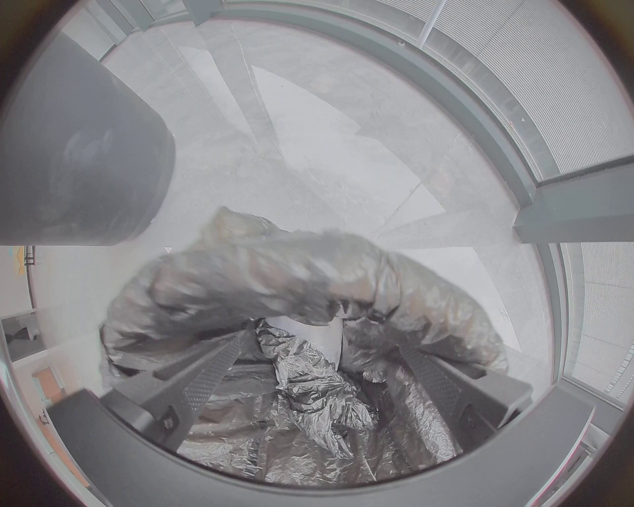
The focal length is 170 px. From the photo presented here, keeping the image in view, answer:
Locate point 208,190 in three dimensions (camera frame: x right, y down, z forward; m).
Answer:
(-0.198, -0.118, 0.272)

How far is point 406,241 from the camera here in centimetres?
27.9

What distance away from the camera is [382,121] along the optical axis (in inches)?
10.52

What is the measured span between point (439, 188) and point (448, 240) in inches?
4.02

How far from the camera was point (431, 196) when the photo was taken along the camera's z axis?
275 millimetres

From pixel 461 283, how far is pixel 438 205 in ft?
0.534

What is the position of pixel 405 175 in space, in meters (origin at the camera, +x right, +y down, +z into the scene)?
(0.163, -0.145, 0.273)

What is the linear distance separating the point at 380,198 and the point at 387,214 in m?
0.030

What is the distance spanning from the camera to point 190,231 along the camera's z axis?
0.898ft

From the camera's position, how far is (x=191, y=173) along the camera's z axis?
27.0cm

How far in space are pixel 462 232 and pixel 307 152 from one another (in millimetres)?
334

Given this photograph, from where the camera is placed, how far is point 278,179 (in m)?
0.274

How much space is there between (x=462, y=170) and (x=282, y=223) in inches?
15.05

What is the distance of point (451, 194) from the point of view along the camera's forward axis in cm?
27.3

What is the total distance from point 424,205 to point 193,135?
0.487m

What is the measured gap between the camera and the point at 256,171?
27.3 centimetres

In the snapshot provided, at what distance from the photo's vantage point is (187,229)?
27.3 centimetres

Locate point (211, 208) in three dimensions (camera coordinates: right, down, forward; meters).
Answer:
(-0.189, -0.085, 0.274)
